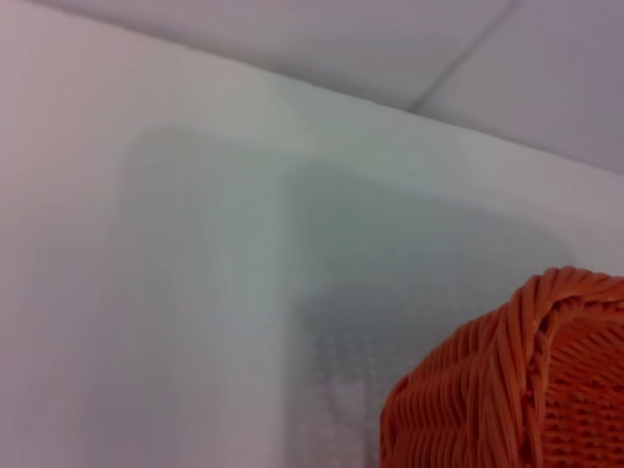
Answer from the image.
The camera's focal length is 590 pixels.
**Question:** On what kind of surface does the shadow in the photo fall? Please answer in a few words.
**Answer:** On a pale, flat surface.

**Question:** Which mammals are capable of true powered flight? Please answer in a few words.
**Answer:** Only bats.

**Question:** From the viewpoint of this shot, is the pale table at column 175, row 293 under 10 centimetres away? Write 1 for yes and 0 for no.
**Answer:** 0

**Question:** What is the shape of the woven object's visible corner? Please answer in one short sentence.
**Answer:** The visible corner is rounded.

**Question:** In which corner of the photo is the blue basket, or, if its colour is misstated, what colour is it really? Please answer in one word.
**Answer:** Orange.

